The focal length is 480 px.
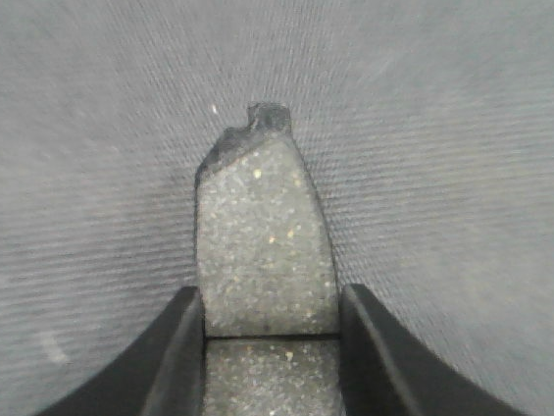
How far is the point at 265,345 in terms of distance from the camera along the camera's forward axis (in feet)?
0.37

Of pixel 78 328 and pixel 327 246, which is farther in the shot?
pixel 78 328

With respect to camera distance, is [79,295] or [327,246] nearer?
[327,246]

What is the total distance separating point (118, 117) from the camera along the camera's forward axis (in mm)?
158

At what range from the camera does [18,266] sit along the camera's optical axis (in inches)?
5.85

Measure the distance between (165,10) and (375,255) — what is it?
0.361 feet

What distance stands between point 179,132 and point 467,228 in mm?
103

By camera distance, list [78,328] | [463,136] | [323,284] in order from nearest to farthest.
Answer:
[323,284] < [78,328] < [463,136]

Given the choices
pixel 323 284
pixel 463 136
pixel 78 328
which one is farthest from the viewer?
pixel 463 136

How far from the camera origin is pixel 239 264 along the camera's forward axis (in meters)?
0.12

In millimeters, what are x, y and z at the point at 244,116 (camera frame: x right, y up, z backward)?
(-11, 31, -163)

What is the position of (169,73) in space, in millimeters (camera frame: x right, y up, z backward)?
(-36, 46, -163)

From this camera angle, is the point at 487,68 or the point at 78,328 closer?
the point at 78,328

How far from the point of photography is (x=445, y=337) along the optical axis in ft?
0.53

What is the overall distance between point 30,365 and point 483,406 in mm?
129

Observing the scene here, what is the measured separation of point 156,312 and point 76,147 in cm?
5.9

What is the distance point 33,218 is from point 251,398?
0.293ft

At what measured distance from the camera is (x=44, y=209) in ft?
0.50

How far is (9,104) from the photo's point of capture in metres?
0.15

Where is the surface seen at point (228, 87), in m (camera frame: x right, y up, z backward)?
(-0.016, 0.041, -0.164)

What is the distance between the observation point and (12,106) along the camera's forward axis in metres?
0.15

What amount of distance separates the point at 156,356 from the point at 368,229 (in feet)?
0.32

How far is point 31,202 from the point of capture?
0.15 metres
